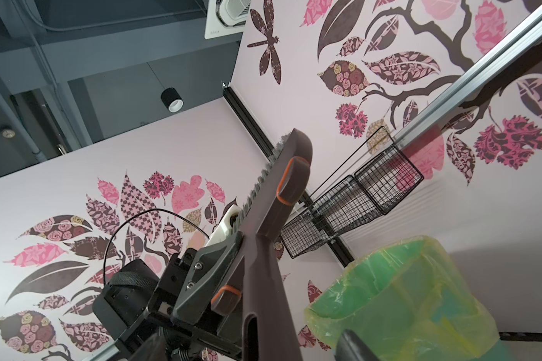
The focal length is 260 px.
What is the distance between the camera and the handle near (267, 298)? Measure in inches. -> 4.3
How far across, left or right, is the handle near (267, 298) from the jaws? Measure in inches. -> right by 0.3
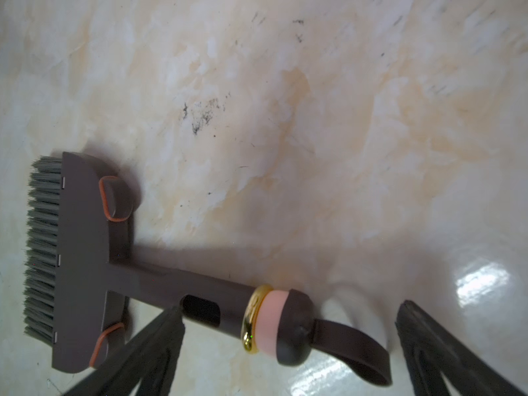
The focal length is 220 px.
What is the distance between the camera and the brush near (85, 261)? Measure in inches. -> 6.2
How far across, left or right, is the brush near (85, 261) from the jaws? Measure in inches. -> left by 5.7
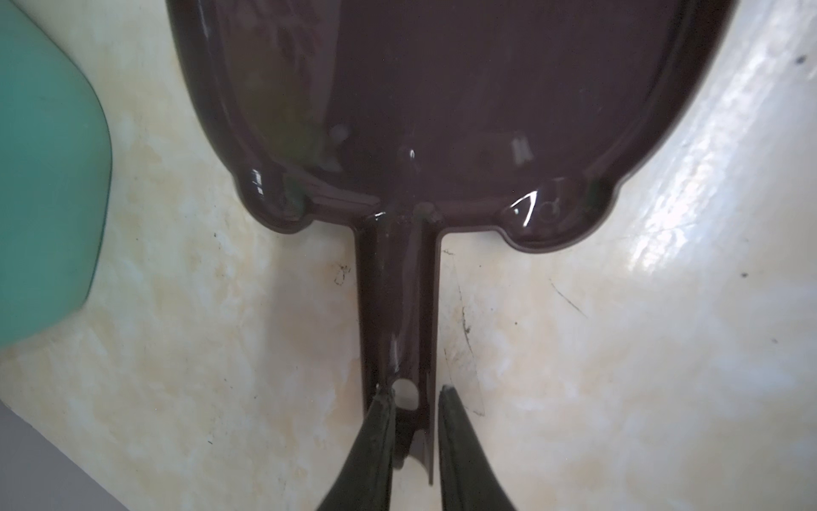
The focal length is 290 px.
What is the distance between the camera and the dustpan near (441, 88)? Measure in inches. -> 3.6
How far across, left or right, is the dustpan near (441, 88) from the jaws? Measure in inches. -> right by 0.4
